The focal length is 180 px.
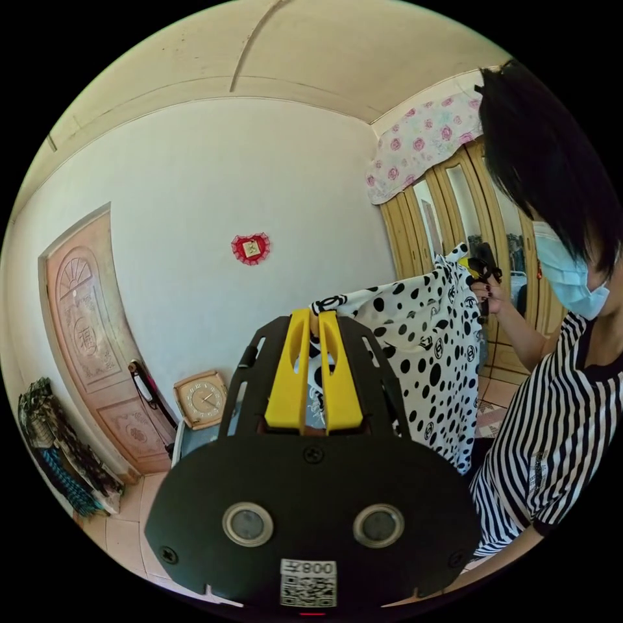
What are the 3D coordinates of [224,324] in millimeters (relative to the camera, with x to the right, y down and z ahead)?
(-736, 60, 1379)

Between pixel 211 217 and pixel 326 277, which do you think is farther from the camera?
pixel 326 277

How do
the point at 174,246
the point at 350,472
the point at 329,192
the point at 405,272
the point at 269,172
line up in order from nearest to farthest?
the point at 350,472, the point at 174,246, the point at 269,172, the point at 329,192, the point at 405,272

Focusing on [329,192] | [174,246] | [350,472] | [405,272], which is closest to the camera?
[350,472]

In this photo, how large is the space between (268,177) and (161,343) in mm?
1758

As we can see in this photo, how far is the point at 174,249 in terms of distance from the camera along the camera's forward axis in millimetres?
1129

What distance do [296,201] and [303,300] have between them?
0.996m

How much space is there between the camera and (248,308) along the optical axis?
57.77 inches

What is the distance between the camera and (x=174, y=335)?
3.883ft

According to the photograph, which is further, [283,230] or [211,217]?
[283,230]

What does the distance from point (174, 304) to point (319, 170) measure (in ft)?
6.587

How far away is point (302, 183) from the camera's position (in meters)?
1.589

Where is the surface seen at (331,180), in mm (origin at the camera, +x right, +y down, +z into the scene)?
(189, -1573, 1756)

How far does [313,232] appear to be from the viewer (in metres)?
1.704

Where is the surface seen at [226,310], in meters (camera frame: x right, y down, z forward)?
(-0.723, -0.051, 1.377)

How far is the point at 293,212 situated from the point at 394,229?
133.3cm

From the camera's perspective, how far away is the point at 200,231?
120.9 centimetres

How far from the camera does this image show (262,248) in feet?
4.836

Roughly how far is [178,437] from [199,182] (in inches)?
81.41

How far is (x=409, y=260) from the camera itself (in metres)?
2.038

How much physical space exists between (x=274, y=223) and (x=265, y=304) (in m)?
0.743

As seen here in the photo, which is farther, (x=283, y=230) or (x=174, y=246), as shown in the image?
(x=283, y=230)

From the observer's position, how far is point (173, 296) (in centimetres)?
116.3
